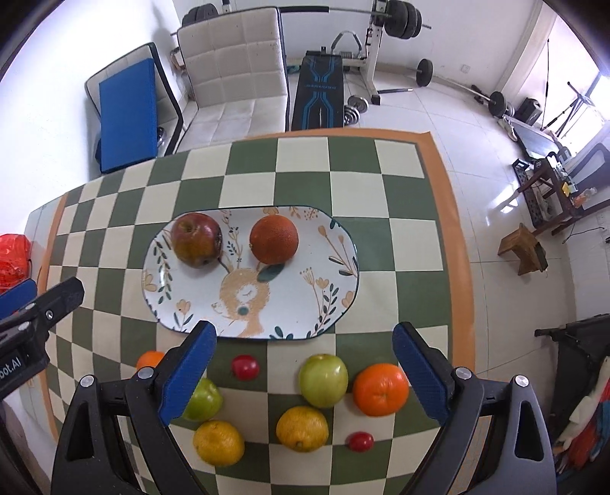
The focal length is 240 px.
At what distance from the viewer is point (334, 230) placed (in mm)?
277

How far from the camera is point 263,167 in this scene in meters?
0.335

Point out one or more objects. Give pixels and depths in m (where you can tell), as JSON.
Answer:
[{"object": "wooden stool", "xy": [522, 247]}, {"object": "oval flowered plate", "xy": [343, 289], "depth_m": 0.262}, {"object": "red apple", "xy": [196, 239], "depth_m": 0.238}, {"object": "dark orange", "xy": [273, 239], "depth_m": 0.243}]

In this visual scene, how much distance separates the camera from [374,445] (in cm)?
22.1

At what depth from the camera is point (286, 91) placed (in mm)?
792

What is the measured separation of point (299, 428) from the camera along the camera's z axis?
193mm

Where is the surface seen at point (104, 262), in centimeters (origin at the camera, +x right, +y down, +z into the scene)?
(-34.5, 0.7, 30.1)

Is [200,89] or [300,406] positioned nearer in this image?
[300,406]

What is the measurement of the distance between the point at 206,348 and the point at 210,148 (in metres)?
0.362

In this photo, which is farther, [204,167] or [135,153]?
[135,153]

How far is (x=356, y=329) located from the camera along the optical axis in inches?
10.52

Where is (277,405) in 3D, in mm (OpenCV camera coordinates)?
(-31, 178, 243)

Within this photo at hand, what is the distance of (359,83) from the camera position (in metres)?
1.458

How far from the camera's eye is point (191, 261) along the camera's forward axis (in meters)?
0.247

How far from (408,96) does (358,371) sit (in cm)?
198.6

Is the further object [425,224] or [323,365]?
[425,224]

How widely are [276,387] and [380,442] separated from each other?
0.158 meters

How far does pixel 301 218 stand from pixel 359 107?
53.88 inches
